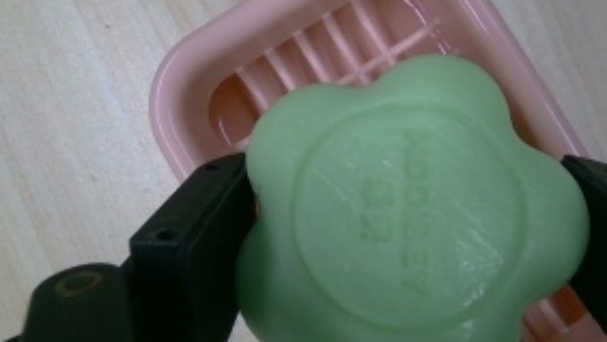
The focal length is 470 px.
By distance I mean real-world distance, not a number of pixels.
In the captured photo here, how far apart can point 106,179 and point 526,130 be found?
12.2 centimetres

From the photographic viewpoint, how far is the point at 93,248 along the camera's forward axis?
0.499 feet

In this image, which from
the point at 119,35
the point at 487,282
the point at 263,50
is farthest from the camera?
the point at 119,35

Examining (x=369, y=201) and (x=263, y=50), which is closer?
(x=369, y=201)

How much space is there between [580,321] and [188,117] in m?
0.11

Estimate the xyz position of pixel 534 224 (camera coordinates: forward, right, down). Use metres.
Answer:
(0.069, 0.036, 0.008)

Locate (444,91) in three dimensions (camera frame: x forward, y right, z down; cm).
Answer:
(7.4, 2.3, -1.3)

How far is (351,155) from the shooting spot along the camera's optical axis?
73 mm

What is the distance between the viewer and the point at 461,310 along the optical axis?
0.225 ft

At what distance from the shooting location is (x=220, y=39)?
0.368 ft

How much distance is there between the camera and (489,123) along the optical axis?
0.07 m

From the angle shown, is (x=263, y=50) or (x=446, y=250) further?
(x=263, y=50)

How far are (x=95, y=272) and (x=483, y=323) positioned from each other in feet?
0.19

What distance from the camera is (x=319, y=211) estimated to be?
74 mm

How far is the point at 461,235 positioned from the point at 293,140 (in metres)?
0.03

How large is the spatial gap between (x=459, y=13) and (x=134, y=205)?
0.359ft

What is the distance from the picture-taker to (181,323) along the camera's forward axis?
0.234 feet

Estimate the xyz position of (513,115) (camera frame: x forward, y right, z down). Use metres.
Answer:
(0.108, 0.051, -0.013)

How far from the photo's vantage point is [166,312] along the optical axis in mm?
71

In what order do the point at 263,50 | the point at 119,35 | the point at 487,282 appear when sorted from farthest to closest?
the point at 119,35
the point at 263,50
the point at 487,282

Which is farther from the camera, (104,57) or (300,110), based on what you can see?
(104,57)

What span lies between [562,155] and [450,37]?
0.04m

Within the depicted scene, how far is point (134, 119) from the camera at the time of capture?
0.489 feet
